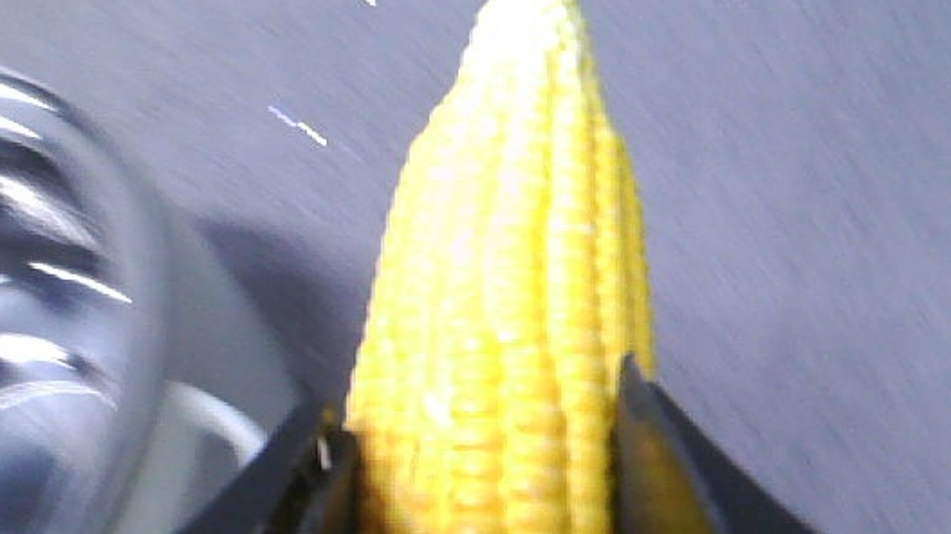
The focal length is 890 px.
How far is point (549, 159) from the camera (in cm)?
12.3
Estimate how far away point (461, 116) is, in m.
0.131
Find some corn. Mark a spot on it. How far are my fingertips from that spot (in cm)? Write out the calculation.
Where the fingertips would meet: pixel (486, 461), depth ~ 11.7 cm
Corn: pixel (511, 300), depth ~ 10.7 cm
Forward = object depth - fingertip depth = 10.7 - 11.7 = -1.0 cm
Right of the fingertips ~ 0.3 cm
Down from the fingertips ~ -2.2 cm
Straight-line distance = sqrt(forward**2 + right**2 + down**2) = sqrt((-1.0)**2 + 0.3**2 + (-2.2)**2) = 2.4 cm
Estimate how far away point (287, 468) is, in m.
0.092
